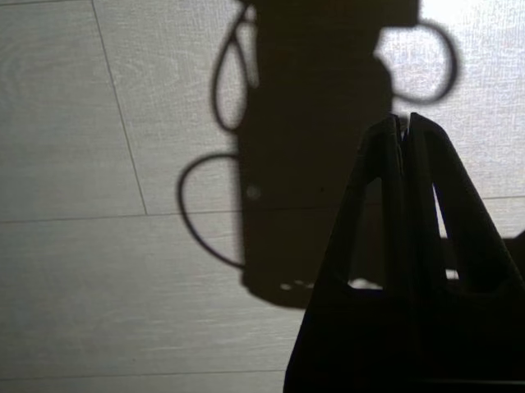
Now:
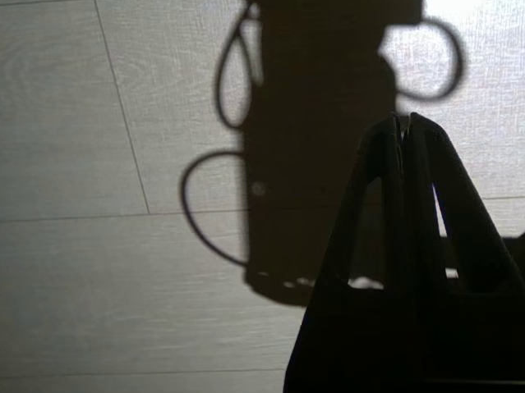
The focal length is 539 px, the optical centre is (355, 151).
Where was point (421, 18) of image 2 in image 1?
[417, 20]
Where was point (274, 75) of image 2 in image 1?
[269, 78]
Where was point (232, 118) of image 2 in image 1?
[229, 119]
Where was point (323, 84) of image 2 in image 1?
[320, 84]
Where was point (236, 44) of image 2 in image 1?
[232, 46]
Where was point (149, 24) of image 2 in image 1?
[146, 24]
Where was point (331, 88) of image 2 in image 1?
[328, 88]
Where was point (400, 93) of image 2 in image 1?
[397, 94]
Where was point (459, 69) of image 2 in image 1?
[455, 69]
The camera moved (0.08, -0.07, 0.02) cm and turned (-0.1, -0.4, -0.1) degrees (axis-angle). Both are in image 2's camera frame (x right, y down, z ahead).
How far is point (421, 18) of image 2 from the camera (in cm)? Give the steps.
Same point in image 1: (417, 20)
Lens distortion: small
Without the rotation = (417, 20) rotated by (0.1, 0.4, 0.1) degrees = (421, 19)
Parallax in y = 19 - 18 = 1 px, too small to triangulate
Depth by eye ≈ 41.6 cm
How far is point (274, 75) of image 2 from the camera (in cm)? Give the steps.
Same point in image 1: (269, 78)
Lens distortion: small
Without the rotation = (269, 78) rotated by (0.1, 0.4, 0.1) degrees = (273, 77)
Parallax in y = 77 - 75 = 2 px, too small to triangulate
Depth by eye ≈ 43.8 cm
